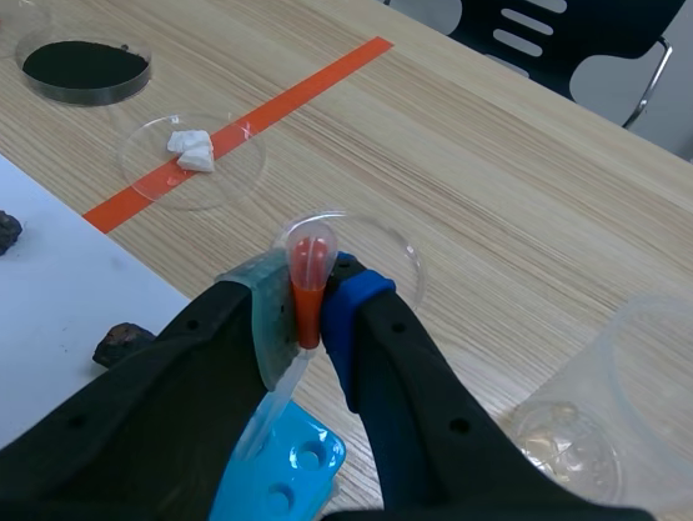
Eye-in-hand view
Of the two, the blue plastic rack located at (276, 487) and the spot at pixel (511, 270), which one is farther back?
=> Of the blue plastic rack located at (276, 487) and the spot at pixel (511, 270), the one sitting further away is the spot at pixel (511, 270).
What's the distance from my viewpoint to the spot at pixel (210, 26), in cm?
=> The spot at pixel (210, 26) is at a depth of 42 cm.
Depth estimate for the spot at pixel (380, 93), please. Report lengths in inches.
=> Along the camera's viewing axis, the spot at pixel (380, 93) is 16 in out.
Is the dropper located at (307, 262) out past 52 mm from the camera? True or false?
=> True
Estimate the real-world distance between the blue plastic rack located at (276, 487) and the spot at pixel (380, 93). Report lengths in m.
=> Straight-line distance, the blue plastic rack located at (276, 487) to the spot at pixel (380, 93): 0.34 m.
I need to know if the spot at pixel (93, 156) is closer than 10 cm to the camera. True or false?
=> False
